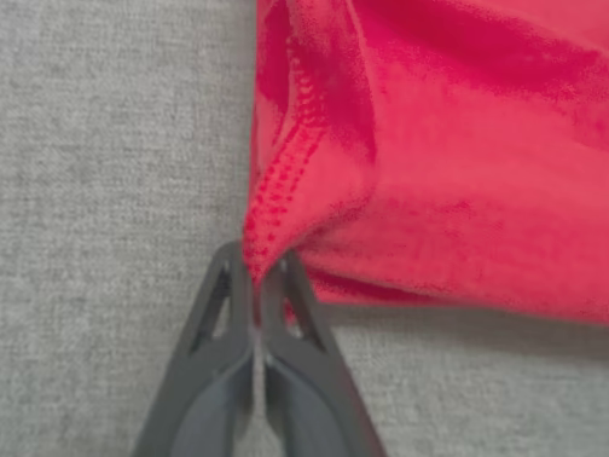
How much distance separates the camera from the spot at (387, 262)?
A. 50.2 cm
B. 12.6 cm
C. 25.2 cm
B.
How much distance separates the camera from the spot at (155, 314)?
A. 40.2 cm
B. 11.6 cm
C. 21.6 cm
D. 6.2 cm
B.
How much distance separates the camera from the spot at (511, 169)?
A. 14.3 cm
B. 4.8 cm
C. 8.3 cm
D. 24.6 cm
A.
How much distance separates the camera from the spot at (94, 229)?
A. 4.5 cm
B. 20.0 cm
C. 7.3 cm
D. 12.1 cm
D.
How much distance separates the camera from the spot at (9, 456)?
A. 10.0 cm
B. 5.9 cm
A.
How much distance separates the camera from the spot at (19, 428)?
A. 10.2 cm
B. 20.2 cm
A.
